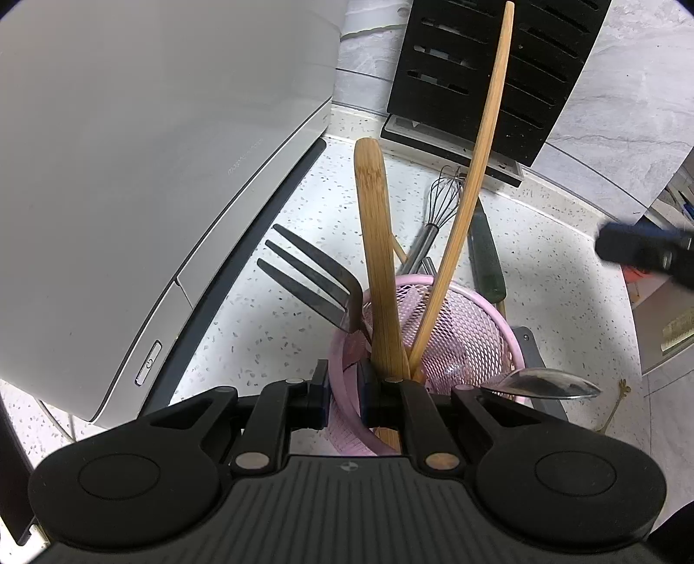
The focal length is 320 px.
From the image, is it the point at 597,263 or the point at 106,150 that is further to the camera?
the point at 597,263

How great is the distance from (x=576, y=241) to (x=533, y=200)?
0.267ft

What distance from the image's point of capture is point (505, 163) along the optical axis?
31.0cm

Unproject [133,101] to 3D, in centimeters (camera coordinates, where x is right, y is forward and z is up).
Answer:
(-7.9, 8.3, 6.9)

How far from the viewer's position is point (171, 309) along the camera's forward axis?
0.17m

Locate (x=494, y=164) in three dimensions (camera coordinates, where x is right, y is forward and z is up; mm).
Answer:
(154, 305, 135)

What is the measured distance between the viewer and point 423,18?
200 mm

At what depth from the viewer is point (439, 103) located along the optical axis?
0.27 meters

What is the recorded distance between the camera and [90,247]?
0.302 ft

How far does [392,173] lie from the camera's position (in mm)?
347

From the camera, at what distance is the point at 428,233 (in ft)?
0.95

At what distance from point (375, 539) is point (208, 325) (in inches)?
8.30

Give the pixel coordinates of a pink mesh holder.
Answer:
(473, 329)

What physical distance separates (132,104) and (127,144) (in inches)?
0.62

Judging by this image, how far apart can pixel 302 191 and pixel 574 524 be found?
1.051 feet

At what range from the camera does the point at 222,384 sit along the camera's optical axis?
200 millimetres

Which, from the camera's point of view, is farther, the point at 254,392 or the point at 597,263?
the point at 597,263

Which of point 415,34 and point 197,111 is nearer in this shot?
point 197,111
